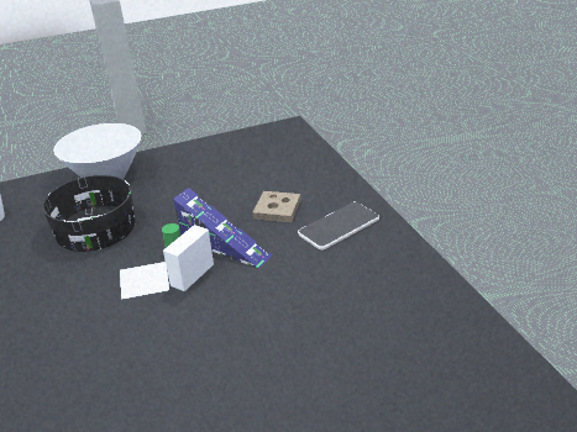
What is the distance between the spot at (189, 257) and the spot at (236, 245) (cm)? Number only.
10.5
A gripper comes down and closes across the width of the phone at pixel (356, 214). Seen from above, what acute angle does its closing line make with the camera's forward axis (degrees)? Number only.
38
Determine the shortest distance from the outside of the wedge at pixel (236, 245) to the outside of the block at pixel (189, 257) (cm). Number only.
3.0
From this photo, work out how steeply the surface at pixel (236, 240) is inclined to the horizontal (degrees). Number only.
27
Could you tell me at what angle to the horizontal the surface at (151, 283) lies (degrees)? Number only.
15
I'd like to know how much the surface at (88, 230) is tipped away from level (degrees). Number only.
86
